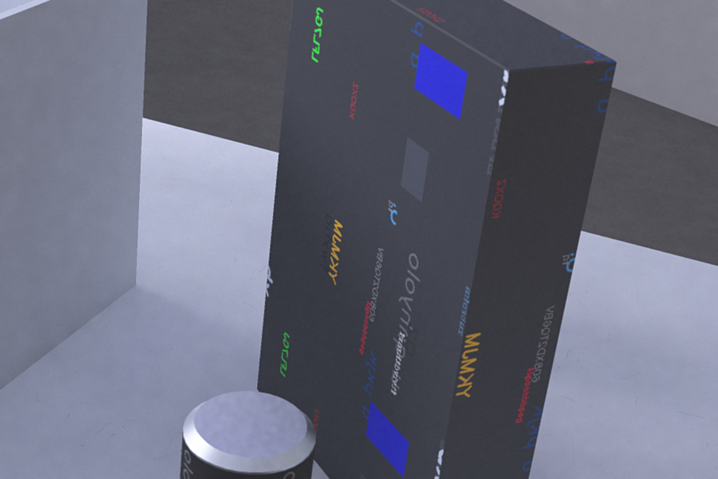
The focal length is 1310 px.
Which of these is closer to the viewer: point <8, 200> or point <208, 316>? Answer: Point <8, 200>.
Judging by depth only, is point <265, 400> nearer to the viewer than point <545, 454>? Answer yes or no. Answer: Yes.
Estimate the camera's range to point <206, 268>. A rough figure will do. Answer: 906 mm.
